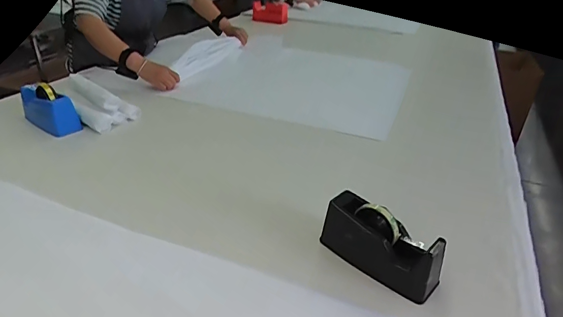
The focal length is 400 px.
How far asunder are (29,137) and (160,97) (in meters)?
0.36

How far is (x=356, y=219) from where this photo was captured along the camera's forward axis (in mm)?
655

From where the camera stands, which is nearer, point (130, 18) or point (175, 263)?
point (175, 263)

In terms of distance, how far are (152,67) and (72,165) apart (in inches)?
16.90

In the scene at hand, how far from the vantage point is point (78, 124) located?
1.02 m

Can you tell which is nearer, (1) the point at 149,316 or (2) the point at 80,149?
(1) the point at 149,316

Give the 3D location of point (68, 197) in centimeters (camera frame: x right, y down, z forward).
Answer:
(-41.5, 7.7, 78.6)

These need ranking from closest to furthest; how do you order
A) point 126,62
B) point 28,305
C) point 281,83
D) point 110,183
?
1. point 28,305
2. point 110,183
3. point 126,62
4. point 281,83

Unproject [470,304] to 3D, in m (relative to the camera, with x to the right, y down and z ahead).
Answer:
(0.299, 0.231, 0.638)

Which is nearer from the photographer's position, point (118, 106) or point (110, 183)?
point (110, 183)

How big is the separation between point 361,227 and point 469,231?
2.315 ft

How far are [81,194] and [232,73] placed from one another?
91.0 cm

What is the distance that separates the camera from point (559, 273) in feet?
5.12

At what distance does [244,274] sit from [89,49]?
1.02 meters

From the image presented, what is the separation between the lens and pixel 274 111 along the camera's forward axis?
65.28 inches

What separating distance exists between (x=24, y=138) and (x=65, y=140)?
0.11m

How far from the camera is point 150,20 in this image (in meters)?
1.36

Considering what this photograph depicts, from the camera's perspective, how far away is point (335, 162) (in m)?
1.01

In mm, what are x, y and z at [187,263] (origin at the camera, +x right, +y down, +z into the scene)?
(-150, 168, 643)

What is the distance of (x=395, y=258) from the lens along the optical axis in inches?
24.64

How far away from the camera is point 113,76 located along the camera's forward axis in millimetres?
1227

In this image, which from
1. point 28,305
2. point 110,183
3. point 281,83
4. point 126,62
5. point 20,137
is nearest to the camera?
point 28,305

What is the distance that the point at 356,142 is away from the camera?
97.2cm
